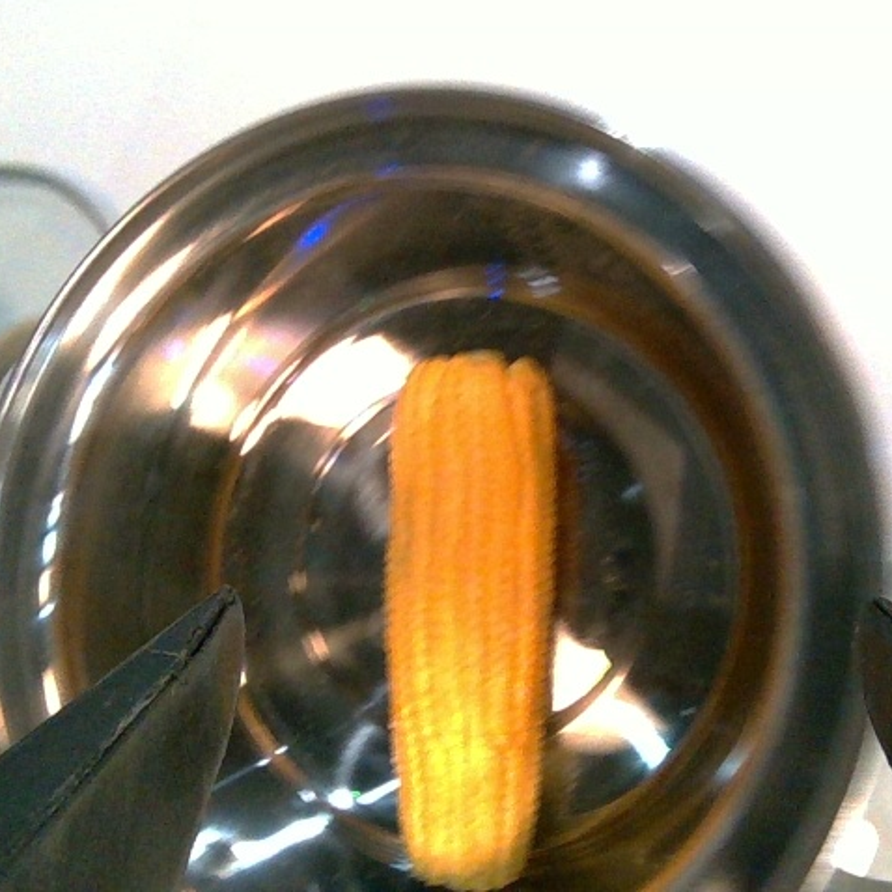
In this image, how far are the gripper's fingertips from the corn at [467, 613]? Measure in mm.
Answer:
About 130 millimetres
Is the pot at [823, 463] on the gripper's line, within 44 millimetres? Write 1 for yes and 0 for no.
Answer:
0
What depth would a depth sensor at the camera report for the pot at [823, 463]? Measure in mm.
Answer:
About 159 millimetres
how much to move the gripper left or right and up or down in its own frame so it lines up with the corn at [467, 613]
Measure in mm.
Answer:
Left by 14 millimetres / down by 86 millimetres
